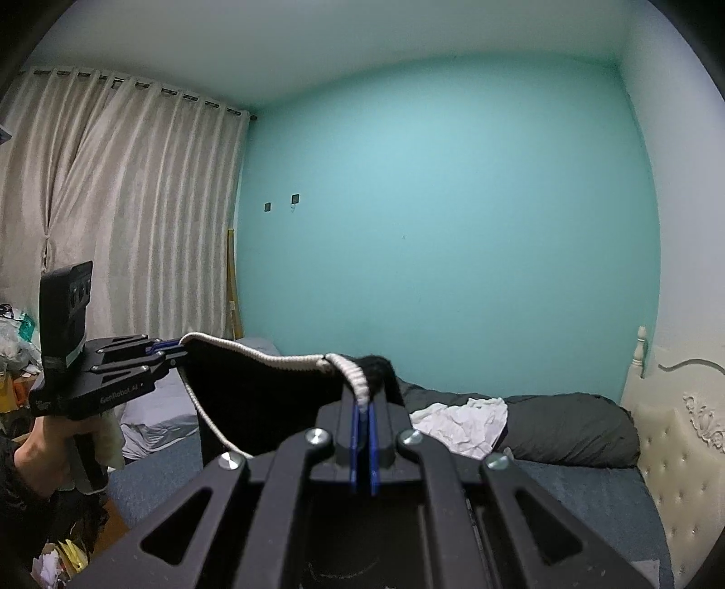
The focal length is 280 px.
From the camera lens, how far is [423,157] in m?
1.365

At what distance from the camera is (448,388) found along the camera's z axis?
1.442m

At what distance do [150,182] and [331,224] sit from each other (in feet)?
4.154

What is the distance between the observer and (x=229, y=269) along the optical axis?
6.605 ft

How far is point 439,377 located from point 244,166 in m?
2.185

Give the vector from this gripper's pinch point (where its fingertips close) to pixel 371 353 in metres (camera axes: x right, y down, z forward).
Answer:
(0.062, 0.219, 1.502)

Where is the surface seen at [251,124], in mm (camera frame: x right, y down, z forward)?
(-965, -1641, 1917)

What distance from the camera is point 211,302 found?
6.107 feet

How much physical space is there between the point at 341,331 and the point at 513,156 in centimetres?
143.6

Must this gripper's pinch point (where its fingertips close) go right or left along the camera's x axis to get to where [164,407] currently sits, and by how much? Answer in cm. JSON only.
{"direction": "left", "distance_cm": 89.9}

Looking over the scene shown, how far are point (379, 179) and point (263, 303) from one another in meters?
1.204

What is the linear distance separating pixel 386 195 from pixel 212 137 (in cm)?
145.8

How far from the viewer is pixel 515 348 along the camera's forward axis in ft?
4.146

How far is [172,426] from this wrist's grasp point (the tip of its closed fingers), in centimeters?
124.6

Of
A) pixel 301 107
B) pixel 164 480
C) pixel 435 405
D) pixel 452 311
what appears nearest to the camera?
pixel 164 480

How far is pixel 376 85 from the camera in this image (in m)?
1.408

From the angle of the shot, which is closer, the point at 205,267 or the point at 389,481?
the point at 389,481

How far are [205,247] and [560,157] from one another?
7.629 ft

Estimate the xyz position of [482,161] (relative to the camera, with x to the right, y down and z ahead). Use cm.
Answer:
(64.5, -78.8, 122.1)

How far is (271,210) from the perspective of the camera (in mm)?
1883

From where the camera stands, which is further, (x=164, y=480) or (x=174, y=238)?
(x=174, y=238)

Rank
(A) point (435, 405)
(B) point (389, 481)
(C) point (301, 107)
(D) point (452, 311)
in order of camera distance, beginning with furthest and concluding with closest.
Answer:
(C) point (301, 107)
(D) point (452, 311)
(A) point (435, 405)
(B) point (389, 481)

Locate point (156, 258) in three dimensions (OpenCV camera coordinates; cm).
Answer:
(-129.5, -32.8, 139.0)

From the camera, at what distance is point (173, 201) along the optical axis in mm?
1448

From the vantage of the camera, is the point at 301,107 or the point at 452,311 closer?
the point at 452,311

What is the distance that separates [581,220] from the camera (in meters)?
1.017

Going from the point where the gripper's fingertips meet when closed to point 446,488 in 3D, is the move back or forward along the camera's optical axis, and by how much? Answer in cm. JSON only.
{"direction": "back", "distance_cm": 7.1}
